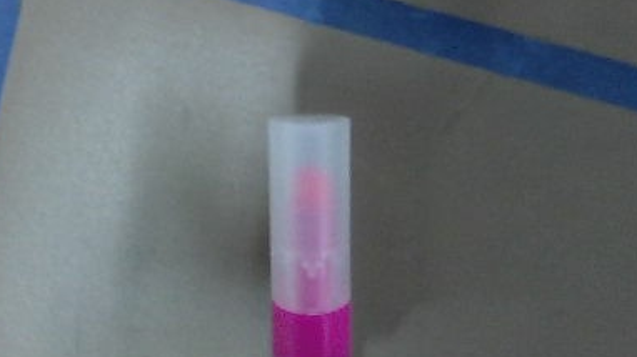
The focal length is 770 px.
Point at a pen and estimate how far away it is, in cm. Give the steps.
Location: (307, 144)
Endpoints: (274, 328), (349, 327)
Span in pixels = sqrt((349 - 274)**2 + (328 - 327)**2) = 75 px
Physical span ~ 1.5 cm
Depth = focal length * physical span / span in pixels = 770 * 1.5 / 75 = 15.4 cm
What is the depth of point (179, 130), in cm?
18.7
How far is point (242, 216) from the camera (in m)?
0.190
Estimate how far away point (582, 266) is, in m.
0.185
